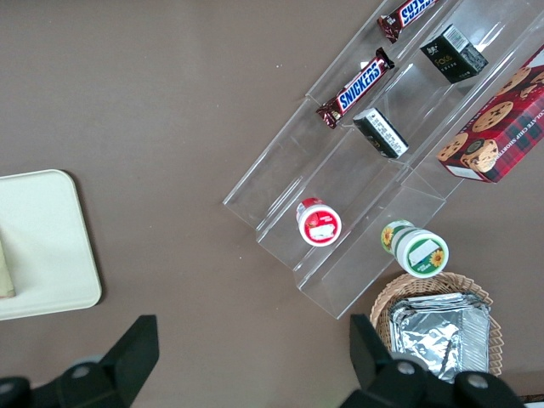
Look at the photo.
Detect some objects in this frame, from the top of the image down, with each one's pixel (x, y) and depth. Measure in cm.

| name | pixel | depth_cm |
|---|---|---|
| chocolate candy bar | [331, 111] | 51.1 |
| chocolate candy bar | [371, 122] | 42.1 |
| clear acrylic tray | [306, 157] | 59.9 |
| white plastic jar | [319, 224] | 39.9 |
| white plastic jar | [421, 252] | 37.7 |
| round wicker basket | [406, 286] | 63.4 |

